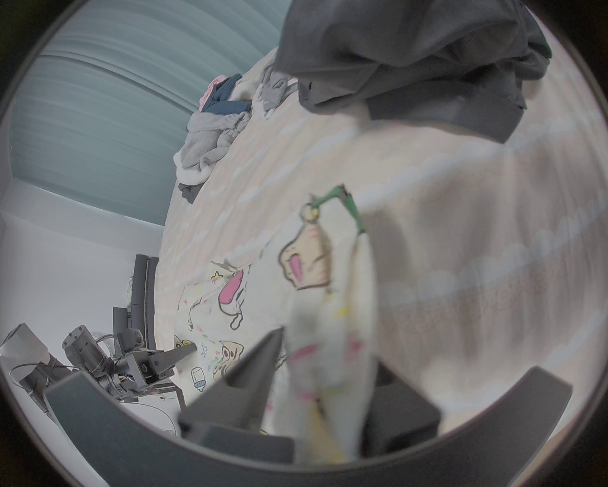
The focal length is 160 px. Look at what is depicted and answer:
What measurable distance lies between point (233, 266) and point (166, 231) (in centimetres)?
74.6

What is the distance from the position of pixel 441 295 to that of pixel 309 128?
8.33 inches

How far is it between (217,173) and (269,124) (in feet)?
0.54

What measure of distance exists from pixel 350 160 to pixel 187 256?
385mm

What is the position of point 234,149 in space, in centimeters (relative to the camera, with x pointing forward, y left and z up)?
(30.4, 14.8, 20.0)

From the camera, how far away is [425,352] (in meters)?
0.07

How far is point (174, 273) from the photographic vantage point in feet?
1.29

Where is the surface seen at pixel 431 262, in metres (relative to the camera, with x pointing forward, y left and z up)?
(0.083, -0.077, -0.011)

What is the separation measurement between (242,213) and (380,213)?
0.18 m

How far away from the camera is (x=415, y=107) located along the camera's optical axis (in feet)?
0.29

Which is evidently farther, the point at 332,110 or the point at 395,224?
the point at 332,110

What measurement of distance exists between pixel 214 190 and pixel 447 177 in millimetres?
373

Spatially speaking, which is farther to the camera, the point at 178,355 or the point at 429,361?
the point at 178,355

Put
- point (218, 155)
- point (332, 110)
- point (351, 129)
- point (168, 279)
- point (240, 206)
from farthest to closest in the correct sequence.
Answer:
1. point (168, 279)
2. point (218, 155)
3. point (240, 206)
4. point (332, 110)
5. point (351, 129)

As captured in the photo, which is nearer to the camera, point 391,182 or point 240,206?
point 391,182

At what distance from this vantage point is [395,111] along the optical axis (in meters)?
0.10

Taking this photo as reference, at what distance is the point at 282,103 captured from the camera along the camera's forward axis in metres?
0.24

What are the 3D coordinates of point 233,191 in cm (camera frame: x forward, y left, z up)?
(25.4, 11.7, 8.7)

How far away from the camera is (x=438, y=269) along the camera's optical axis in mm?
80

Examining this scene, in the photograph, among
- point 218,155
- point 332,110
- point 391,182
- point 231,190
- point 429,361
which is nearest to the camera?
point 429,361

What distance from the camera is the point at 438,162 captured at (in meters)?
0.09

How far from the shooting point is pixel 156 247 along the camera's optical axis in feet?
5.40

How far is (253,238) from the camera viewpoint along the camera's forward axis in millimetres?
189
